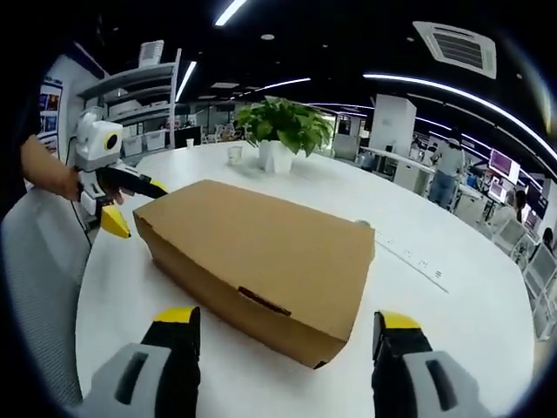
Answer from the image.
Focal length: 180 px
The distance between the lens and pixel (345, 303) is 12 cm.
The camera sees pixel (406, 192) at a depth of 73 cm.
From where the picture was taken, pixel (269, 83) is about 462 cm away.
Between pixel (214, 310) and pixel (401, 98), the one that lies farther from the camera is pixel (401, 98).
